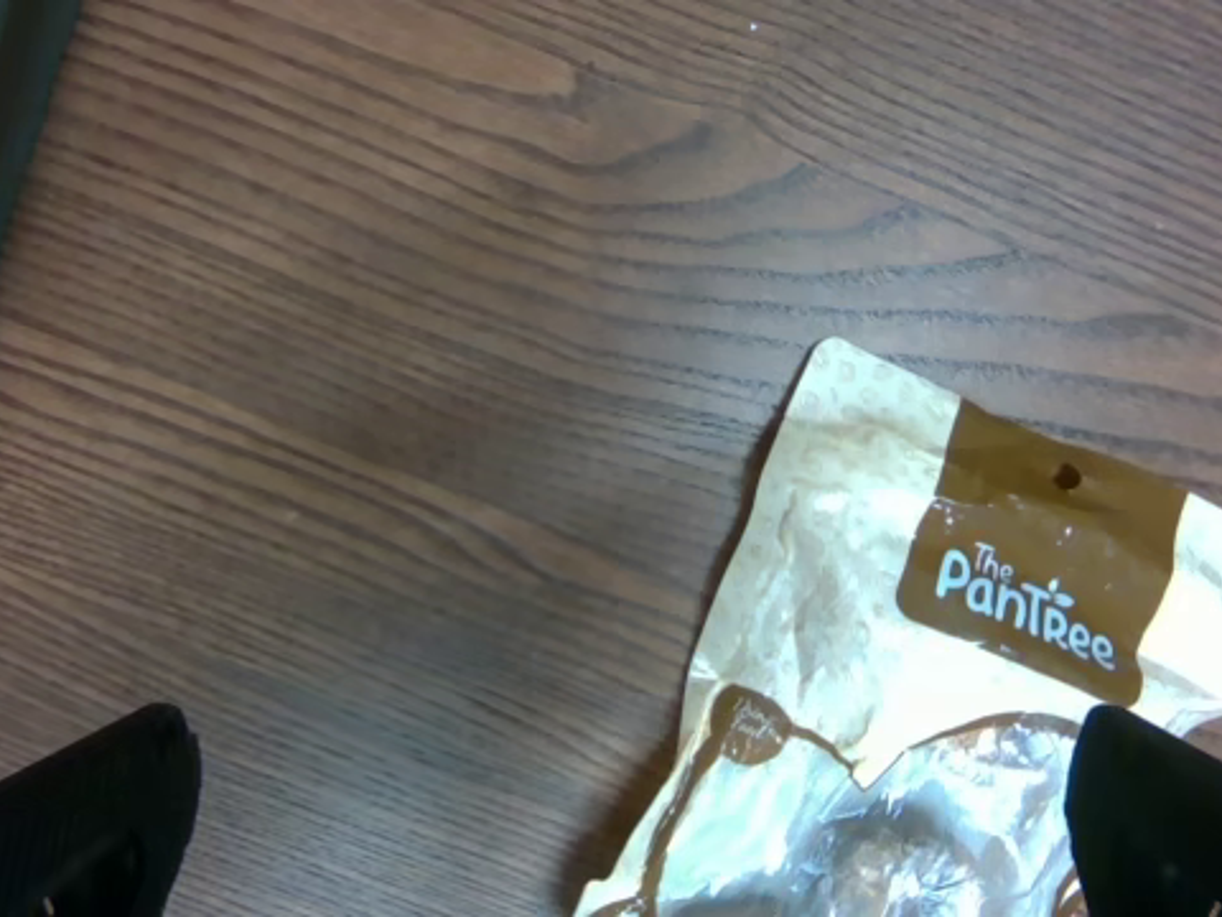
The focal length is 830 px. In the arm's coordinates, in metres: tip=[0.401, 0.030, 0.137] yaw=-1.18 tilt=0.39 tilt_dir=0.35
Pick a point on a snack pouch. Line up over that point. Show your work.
Snack pouch: at (983, 584)
Where the gripper would land: (609, 547)
Error right in the image ≈ 0.098 m
Error up in the image ≈ -0.006 m
Image right, in the arm's axes = (cos(yaw), sin(yaw)) = (cos(-1.18), sin(-1.18)) = (0.381, -0.925)
Image up, in the arm's axes = (-sin(yaw), cos(yaw)) = (0.925, 0.381)
Move = error right × image right + error up × image up = 0.098 × (0.381, -0.925) + (-0.006) × (0.925, 0.381) = (0.032, -0.093) m
Target = tip + move = (0.401, 0.030) + (0.032, -0.093) = (0.433, -0.063) m
Length of the move = √(0.032² + (-0.093)²) = 0.098 m
Lined up to begin with (within 0.02 m)? 0.098 ≥ 0.02, so no
